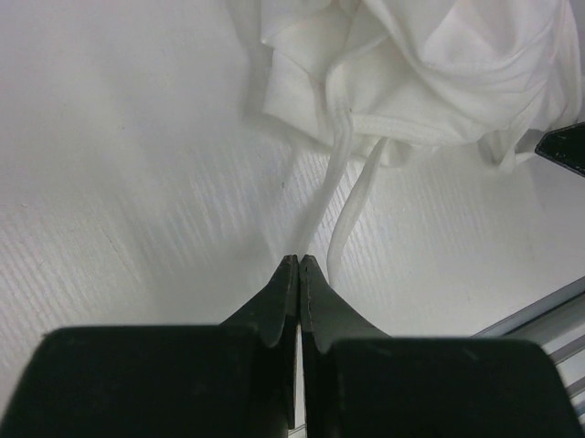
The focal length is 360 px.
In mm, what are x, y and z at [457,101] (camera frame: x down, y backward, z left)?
(-50, -150, -68)

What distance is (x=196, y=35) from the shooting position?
15.6 cm

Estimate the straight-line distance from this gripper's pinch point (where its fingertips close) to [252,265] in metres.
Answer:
0.033

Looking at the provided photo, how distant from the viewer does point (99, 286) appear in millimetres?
156

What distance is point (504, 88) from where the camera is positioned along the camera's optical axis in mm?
149

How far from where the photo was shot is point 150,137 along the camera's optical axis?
155 mm

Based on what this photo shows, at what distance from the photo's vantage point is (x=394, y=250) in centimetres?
19.4

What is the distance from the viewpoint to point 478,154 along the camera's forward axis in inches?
7.82

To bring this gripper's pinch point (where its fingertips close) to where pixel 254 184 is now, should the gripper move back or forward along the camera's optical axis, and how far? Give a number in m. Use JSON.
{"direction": "forward", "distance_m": 0.019}

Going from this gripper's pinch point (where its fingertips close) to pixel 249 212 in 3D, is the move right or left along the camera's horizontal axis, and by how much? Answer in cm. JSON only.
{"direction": "left", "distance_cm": 2.4}

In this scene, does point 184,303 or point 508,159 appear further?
point 508,159

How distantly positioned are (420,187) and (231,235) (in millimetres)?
103

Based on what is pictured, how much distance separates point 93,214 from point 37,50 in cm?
6.9

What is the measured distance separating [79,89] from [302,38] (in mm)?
97

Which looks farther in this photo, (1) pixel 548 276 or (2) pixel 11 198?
(1) pixel 548 276

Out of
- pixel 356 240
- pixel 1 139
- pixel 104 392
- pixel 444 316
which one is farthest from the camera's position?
pixel 444 316

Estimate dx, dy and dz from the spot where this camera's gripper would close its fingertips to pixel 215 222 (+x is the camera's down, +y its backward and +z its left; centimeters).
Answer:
(-1.8, -1.7, 3.9)

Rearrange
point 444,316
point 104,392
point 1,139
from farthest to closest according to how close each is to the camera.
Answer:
point 444,316 → point 1,139 → point 104,392

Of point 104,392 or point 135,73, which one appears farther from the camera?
point 135,73

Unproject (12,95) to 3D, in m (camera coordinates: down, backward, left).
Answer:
(-0.050, -0.141, 0.113)

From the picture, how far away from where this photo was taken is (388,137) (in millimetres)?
166

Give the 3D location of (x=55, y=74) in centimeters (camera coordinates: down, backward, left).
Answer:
(-5.9, -14.3, 9.8)

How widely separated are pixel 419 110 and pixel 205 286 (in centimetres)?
12.6

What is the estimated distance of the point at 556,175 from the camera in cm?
21.9

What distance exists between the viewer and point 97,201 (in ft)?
0.501

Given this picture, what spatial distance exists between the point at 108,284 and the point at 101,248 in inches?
0.64

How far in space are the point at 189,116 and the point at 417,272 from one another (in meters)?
0.144
